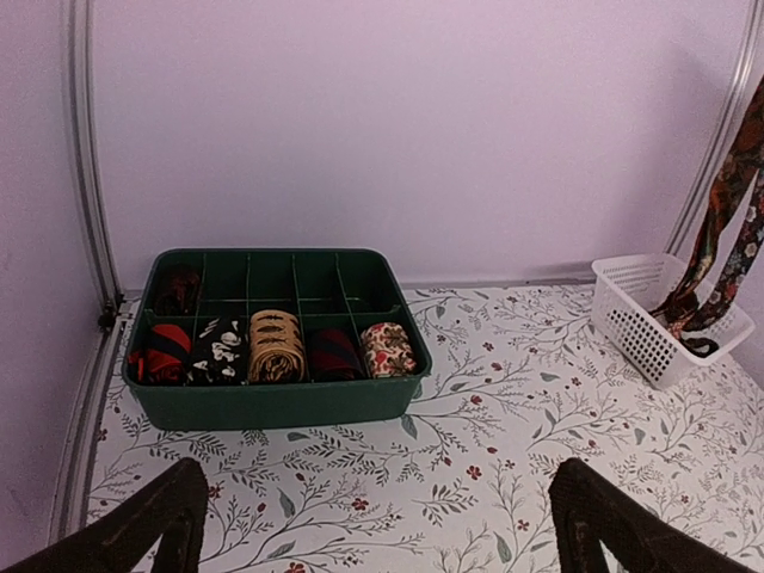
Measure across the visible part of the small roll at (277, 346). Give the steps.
Real size ≈ 5.2 cm
Opposite edges: (251, 346), (302, 346)
Size in the image = 302 - 251 = 51 px
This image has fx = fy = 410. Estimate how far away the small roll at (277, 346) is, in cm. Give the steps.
Distance = focal length × real size / size in the image = 410 × 5.2 / 51 = 41.8 cm
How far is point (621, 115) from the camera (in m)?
0.598
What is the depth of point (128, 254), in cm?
51.9
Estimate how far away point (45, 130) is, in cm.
31.9
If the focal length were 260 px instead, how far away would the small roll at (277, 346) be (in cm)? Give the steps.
Distance = focal length × real size / size in the image = 260 × 5.2 / 51 = 26.5 cm
